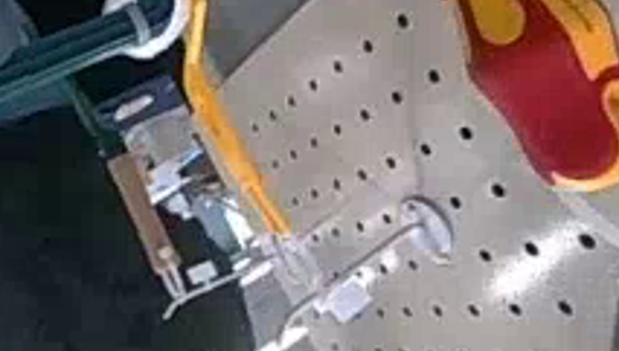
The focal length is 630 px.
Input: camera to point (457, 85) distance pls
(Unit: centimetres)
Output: 28.0 centimetres
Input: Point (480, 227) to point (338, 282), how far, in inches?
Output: 2.8 inches
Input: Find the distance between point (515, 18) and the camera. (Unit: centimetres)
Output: 14.2 centimetres
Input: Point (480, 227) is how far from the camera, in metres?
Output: 0.311 metres
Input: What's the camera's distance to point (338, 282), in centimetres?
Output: 30.8 centimetres
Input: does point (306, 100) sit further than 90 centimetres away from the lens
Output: Nope
